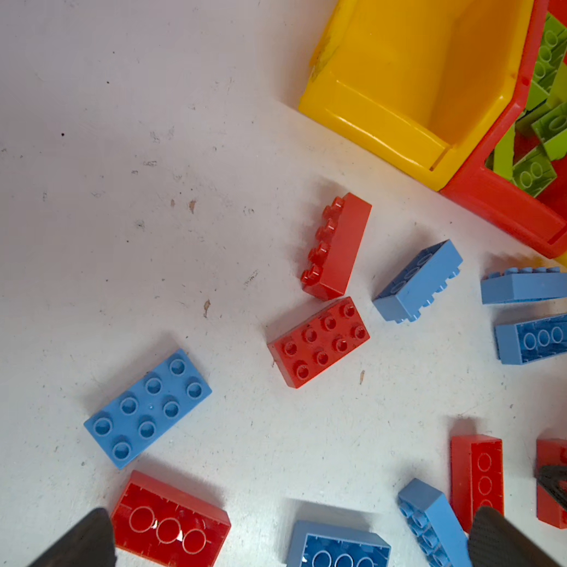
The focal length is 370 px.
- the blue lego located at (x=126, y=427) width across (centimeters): 3.1
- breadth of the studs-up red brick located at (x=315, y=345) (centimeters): 3.3
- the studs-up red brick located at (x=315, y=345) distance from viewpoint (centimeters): 24.6
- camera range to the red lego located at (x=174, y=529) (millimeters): 208
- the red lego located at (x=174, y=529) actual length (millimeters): 63
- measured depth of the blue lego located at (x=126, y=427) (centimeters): 20.6
